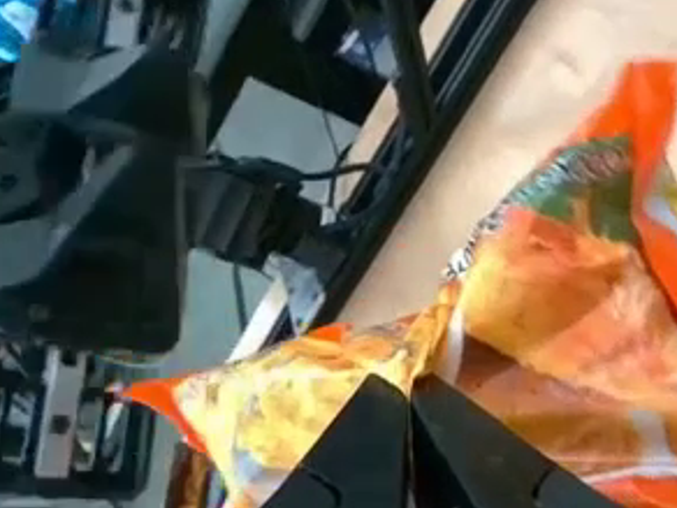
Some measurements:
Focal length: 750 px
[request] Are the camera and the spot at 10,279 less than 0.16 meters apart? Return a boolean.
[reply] False
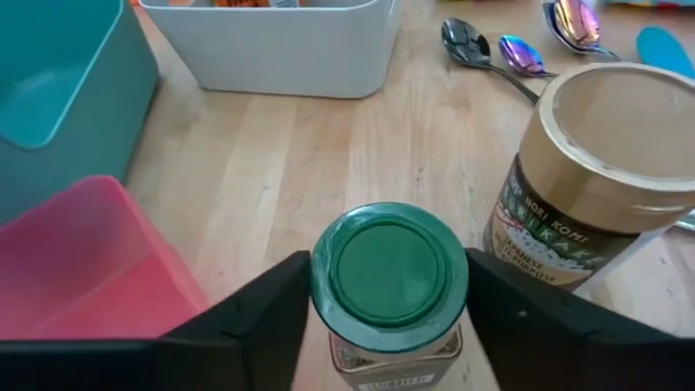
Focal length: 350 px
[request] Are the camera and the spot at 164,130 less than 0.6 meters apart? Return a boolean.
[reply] True
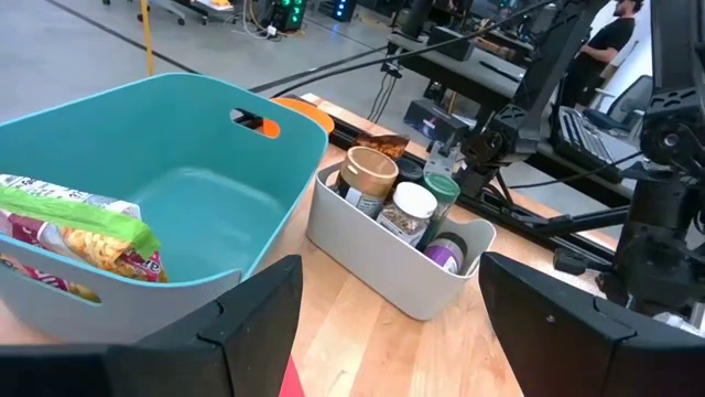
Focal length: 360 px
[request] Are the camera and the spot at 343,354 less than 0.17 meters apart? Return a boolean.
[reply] False
